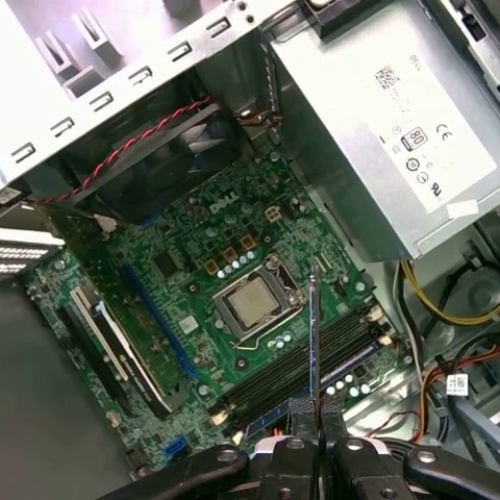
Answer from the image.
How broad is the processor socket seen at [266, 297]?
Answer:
Something like 2.6 inches.
